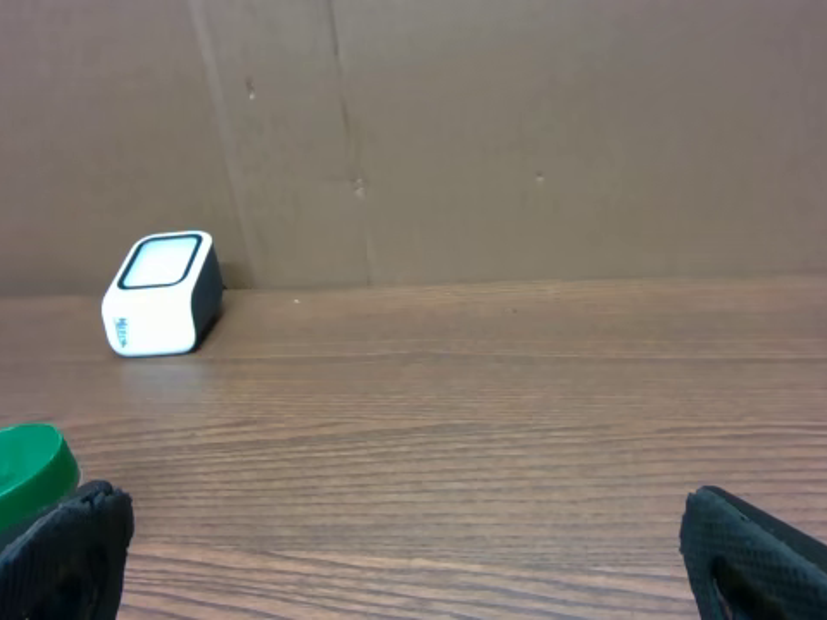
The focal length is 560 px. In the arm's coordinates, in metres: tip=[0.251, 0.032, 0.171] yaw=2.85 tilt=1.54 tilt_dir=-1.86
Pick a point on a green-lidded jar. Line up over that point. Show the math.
Green-lidded jar: at (6, 474)
Where the gripper would land: below the picture
Error right in the picture ≈ -0.215 m
Error up in the picture ≈ 0.138 m
Picture right, in the arm's axes = (cos(yaw), sin(yaw)) = (cos(2.85), sin(2.85)) = (-0.958, 0.287)
Picture up, in the arm's axes = (-sin(yaw), cos(yaw)) = (-0.287, -0.958)
Move = error right · picture right + error up · picture up = -0.215 · (-0.958, 0.287) + 0.138 · (-0.287, -0.958) = (0.166, -0.194) m
Target = tip + move = (0.251, 0.032) + (0.166, -0.194) = (0.417, -0.162) m
Distance to move = √(0.166² + (-0.194)²) = 0.255 m
Lined up before the move (within 0.02 m)? 0.255 ≥ 0.02, so no
